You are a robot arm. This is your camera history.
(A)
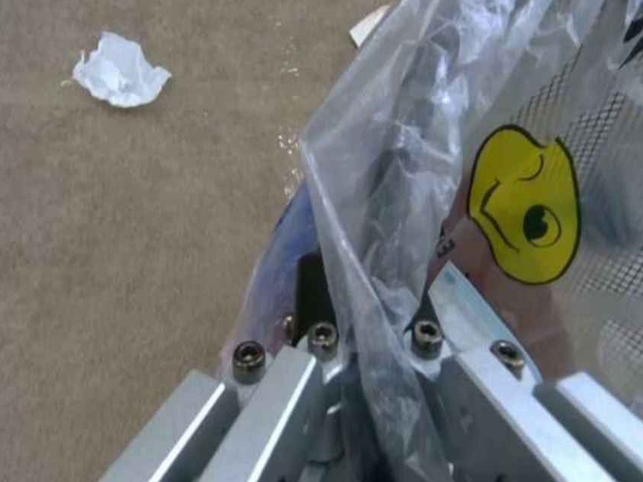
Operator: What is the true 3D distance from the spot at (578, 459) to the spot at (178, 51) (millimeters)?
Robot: Around 584 millimetres.
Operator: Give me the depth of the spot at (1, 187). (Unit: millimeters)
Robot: Around 410 millimetres.
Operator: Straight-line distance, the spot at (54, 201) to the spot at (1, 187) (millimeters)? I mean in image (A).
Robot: Around 56 millimetres.
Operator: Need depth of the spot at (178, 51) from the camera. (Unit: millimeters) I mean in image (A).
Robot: Around 534 millimetres.
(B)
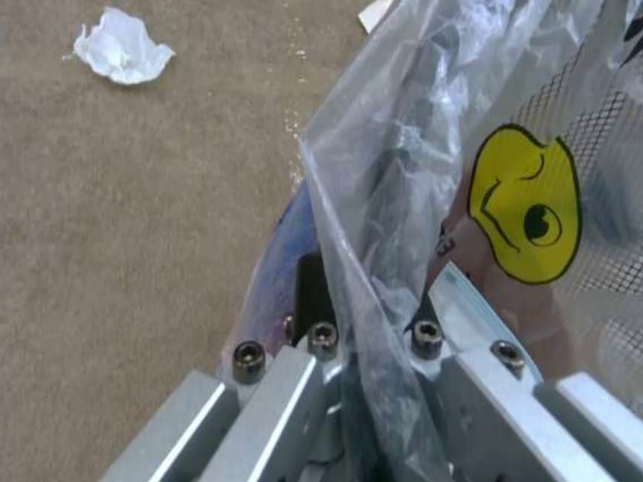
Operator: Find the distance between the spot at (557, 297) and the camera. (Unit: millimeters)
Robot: Around 212 millimetres.
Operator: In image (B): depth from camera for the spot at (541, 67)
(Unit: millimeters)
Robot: Around 143 millimetres.
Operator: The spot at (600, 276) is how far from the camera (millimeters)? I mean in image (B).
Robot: Around 191 millimetres.
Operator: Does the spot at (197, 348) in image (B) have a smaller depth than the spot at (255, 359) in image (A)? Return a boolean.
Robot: False
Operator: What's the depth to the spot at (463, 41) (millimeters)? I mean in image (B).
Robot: Around 111 millimetres.
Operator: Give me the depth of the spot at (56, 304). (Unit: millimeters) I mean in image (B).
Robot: Around 367 millimetres.
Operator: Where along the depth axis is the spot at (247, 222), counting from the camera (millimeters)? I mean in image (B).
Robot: Around 447 millimetres.
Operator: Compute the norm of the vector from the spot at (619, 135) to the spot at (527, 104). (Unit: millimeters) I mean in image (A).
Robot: Around 37 millimetres.
